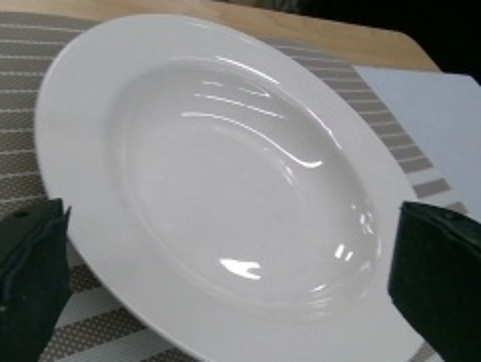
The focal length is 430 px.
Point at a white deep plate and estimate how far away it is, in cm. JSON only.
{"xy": [228, 181], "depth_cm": 23.5}
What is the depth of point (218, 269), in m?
0.198
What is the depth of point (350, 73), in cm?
39.0
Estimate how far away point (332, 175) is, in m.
0.257
